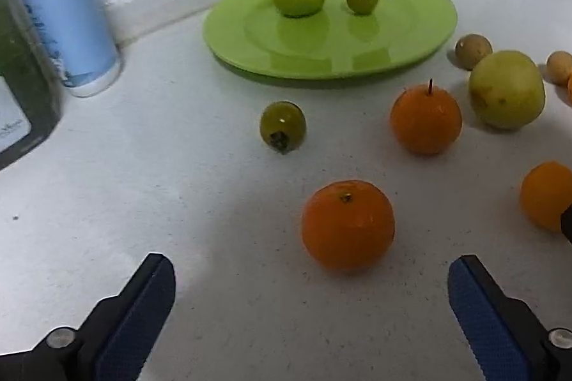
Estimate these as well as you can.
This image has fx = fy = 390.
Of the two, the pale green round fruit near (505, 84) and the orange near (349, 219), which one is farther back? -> The pale green round fruit
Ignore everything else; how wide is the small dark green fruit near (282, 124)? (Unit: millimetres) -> 29 mm
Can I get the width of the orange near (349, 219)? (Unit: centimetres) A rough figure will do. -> 4 cm
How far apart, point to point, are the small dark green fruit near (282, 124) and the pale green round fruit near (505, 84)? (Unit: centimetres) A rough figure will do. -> 13 cm
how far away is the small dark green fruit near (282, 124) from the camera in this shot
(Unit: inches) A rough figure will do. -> 9 in
